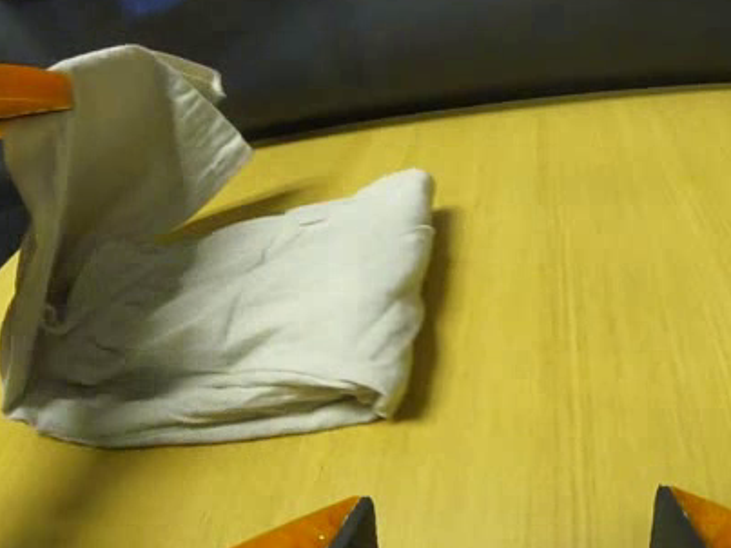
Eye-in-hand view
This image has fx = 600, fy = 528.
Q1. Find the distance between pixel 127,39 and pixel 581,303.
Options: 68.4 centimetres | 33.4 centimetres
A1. 68.4 centimetres

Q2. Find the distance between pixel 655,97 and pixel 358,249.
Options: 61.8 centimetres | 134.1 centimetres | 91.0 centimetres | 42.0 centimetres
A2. 42.0 centimetres

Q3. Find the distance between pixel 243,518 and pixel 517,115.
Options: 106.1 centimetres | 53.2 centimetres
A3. 53.2 centimetres

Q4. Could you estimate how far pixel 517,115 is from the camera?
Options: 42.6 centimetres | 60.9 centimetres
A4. 60.9 centimetres

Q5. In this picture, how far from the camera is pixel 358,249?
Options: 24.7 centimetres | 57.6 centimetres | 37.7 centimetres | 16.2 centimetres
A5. 37.7 centimetres

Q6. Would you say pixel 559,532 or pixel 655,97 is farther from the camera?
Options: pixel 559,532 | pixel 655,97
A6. pixel 655,97

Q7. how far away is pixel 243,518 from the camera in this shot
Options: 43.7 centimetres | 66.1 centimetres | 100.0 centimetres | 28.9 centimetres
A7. 28.9 centimetres

